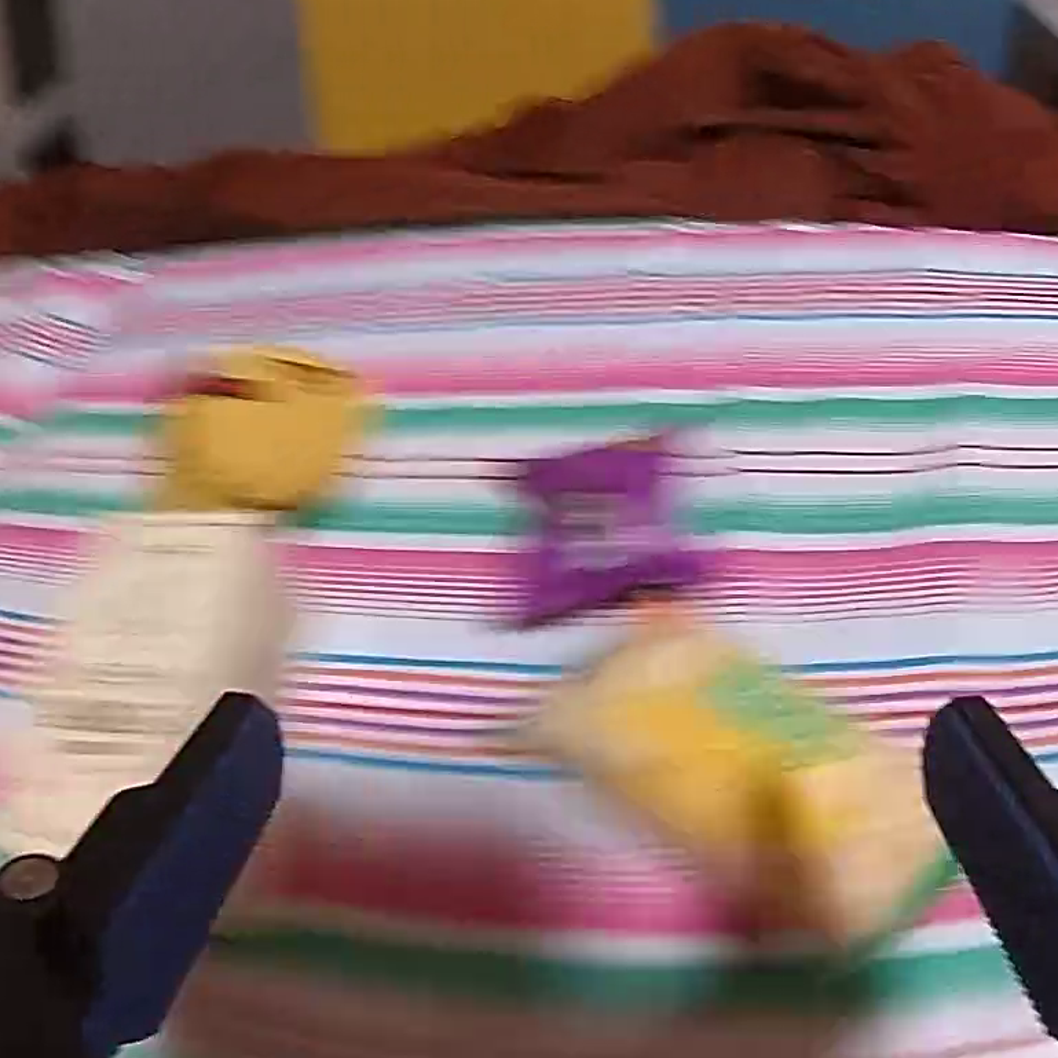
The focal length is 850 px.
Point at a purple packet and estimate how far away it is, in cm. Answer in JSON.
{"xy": [607, 531], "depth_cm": 22.1}
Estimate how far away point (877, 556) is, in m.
0.24
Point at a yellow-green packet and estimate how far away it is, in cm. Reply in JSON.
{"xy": [731, 751], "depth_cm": 17.9}
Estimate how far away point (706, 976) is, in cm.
16.0
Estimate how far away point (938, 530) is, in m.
0.24
